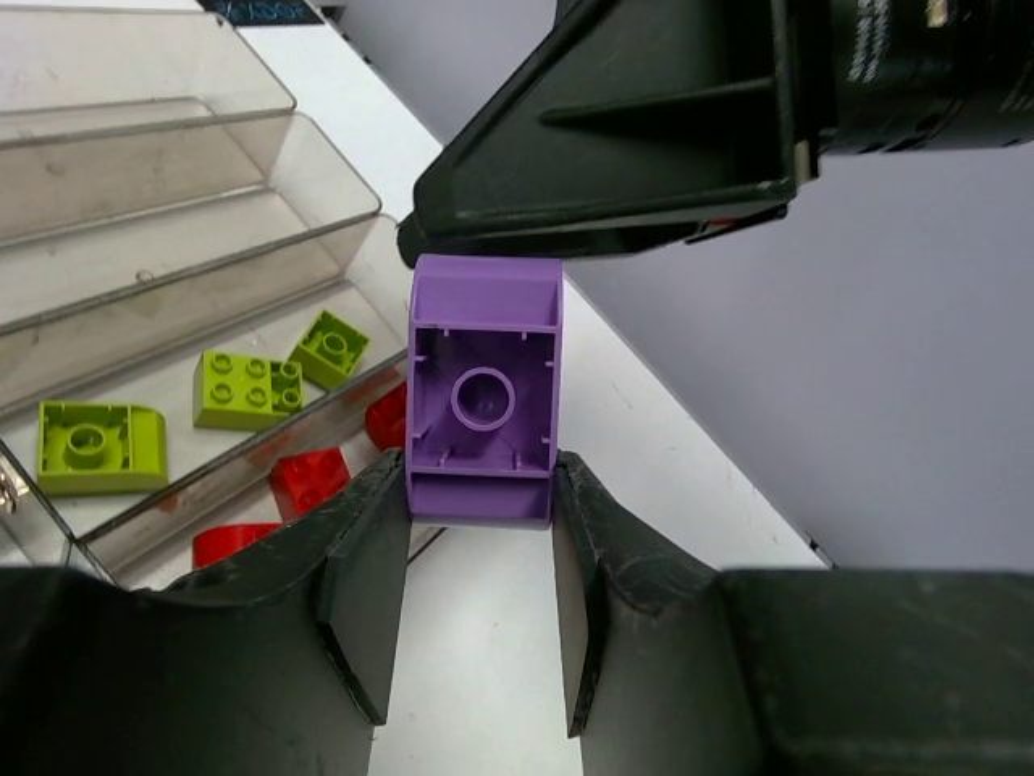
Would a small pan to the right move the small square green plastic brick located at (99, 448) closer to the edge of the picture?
yes
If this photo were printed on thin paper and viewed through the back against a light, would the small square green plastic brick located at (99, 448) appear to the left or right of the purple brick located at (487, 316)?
right
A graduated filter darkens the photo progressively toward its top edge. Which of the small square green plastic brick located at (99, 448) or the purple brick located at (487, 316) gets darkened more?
the purple brick
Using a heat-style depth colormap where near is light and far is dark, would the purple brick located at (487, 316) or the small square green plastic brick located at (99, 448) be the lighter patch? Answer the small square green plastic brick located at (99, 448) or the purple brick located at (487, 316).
the purple brick
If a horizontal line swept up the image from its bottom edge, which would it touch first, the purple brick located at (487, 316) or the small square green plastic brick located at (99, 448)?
the small square green plastic brick
